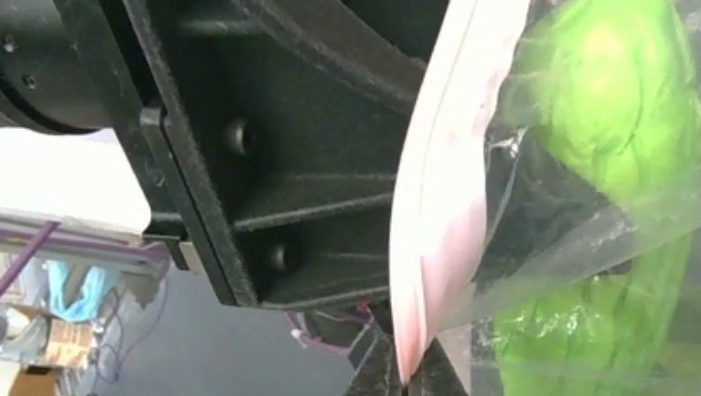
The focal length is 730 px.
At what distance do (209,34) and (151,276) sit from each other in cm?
74.7

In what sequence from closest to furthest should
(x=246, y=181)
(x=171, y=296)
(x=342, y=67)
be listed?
(x=342, y=67) < (x=246, y=181) < (x=171, y=296)

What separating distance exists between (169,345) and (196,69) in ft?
2.28

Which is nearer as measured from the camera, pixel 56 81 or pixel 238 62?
pixel 238 62

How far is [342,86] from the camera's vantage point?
0.440ft

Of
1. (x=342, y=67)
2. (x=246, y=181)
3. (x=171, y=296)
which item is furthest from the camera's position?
(x=171, y=296)

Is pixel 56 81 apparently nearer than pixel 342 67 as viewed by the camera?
No

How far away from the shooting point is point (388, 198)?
5.56 inches

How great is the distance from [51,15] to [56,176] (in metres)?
0.31

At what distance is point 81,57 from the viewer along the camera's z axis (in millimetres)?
144

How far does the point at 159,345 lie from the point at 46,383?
0.39m

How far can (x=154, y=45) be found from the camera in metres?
0.12

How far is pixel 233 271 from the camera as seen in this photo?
0.15 metres

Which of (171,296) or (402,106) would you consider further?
(171,296)

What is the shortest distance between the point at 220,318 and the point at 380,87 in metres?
0.62

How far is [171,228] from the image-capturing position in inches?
6.35

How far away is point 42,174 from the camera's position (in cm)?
44.4

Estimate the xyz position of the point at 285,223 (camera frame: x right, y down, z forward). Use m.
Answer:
(-0.014, 0.006, 0.158)

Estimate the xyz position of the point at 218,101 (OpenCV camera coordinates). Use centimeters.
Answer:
(-2.4, -1.8, 13.8)

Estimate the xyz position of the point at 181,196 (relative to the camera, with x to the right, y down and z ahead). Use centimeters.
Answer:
(-3.2, 0.0, 14.4)

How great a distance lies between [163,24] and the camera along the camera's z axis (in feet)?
0.41

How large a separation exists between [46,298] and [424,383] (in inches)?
32.57

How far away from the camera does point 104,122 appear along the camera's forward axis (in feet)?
0.56
